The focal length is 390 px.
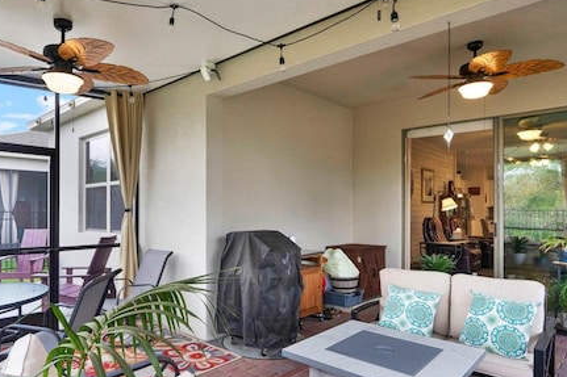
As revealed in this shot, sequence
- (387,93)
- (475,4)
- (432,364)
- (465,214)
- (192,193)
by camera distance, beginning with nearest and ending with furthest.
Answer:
(432,364) → (475,4) → (192,193) → (387,93) → (465,214)

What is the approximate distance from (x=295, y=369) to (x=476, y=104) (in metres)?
4.43

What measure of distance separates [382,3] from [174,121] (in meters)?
2.62

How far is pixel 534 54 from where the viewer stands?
465 cm

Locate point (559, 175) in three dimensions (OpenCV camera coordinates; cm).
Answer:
(332, -14, 523)

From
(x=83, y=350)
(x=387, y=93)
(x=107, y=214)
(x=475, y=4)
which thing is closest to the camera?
(x=83, y=350)

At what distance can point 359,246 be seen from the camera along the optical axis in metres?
6.28

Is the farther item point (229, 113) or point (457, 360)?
point (229, 113)

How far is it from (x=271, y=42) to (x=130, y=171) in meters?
2.32

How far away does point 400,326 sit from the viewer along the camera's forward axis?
9.95 ft

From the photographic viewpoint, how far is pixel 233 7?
9.77 ft

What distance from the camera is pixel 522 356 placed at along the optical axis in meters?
2.74

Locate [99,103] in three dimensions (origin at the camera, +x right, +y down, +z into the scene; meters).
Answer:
(-2.46, -1.14, 4.91)

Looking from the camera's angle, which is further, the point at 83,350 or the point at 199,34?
the point at 199,34

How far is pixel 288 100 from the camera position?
5580 millimetres

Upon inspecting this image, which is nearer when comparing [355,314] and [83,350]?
[83,350]

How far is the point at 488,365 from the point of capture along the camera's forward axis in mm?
2685

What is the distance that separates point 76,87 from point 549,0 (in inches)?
150

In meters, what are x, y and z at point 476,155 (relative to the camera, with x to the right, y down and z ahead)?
(4.34, -0.72, 9.56)

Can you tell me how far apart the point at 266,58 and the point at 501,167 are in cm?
364

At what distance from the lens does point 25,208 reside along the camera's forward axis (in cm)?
402

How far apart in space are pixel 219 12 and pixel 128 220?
108 inches

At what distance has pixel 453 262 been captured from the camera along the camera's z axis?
20.6 ft
